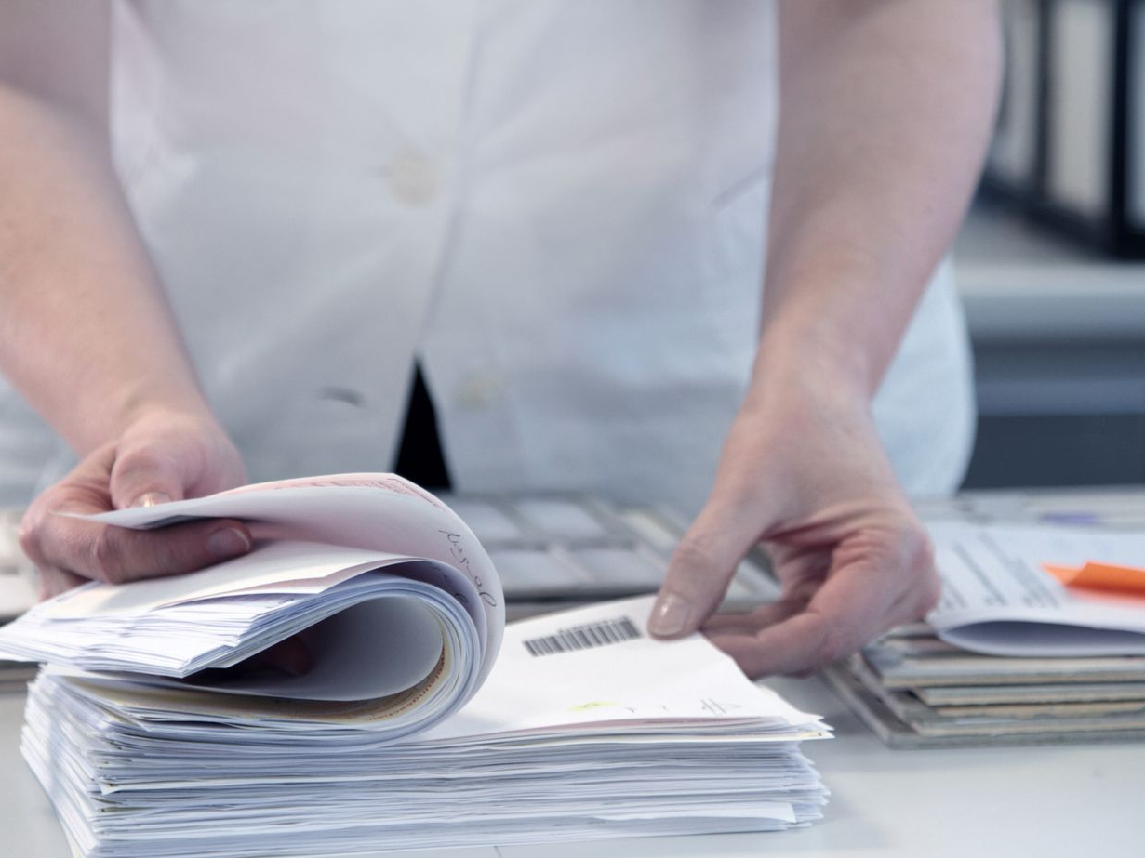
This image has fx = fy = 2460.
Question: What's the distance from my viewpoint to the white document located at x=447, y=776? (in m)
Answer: Around 0.93 metres

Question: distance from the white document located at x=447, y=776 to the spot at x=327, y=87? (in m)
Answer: Around 0.50 metres

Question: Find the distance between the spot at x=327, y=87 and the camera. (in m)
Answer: Around 1.31 metres

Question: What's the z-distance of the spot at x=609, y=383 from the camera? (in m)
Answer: Around 1.39 metres

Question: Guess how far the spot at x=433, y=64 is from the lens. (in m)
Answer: Around 1.31 metres

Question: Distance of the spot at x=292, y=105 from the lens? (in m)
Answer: Around 1.31 metres

